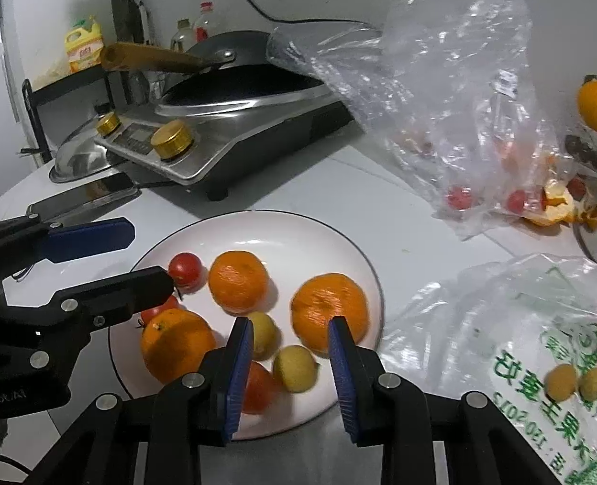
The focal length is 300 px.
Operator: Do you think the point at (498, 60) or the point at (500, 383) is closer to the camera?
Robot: the point at (500, 383)
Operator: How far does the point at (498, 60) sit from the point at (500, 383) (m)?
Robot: 0.300 meters
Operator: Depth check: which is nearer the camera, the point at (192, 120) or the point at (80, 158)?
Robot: the point at (192, 120)
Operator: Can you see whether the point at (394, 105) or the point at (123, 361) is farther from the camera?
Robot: the point at (394, 105)
